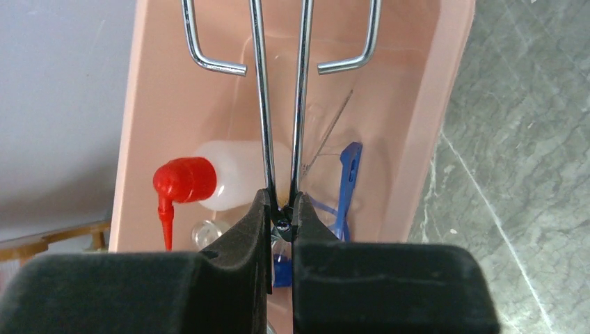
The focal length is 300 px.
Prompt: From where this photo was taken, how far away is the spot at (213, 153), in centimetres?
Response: Close to 23.5 centimetres.

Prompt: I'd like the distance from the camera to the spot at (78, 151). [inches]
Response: The camera is 15.0 inches from the spot at (78, 151).

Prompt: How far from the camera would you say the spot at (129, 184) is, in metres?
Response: It's about 0.235 metres away.

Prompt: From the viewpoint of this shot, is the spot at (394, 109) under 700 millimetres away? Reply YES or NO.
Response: YES.

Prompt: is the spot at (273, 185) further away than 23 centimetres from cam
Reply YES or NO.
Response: NO.

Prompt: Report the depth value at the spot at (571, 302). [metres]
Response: About 0.225 metres from the camera.

